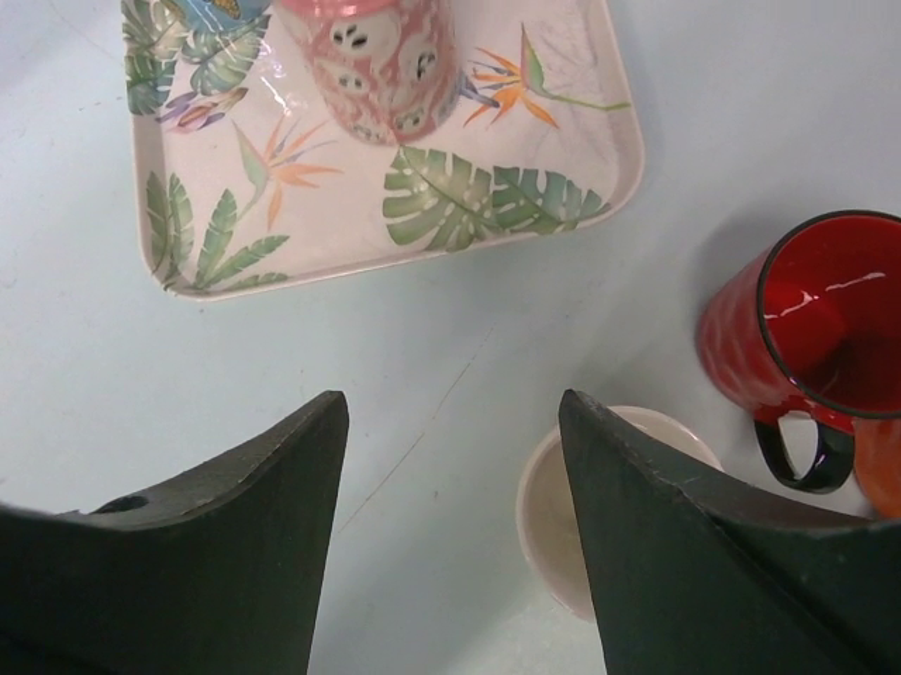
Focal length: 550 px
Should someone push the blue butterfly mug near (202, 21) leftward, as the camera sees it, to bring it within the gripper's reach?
no

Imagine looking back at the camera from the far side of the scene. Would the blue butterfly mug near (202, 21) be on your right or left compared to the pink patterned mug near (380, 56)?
right

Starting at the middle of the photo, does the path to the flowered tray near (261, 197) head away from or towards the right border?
away from

